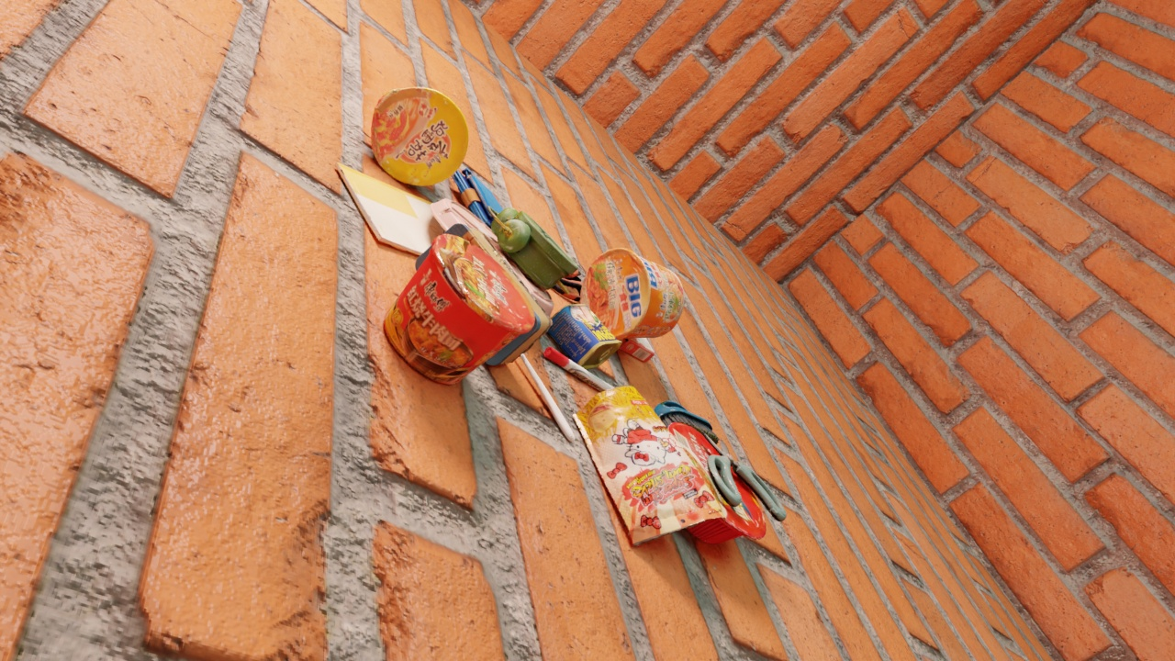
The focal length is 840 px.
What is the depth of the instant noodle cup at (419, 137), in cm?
123.5
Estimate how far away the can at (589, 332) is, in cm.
124.1
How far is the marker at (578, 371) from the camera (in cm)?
119.0
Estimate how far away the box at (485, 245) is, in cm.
102.2
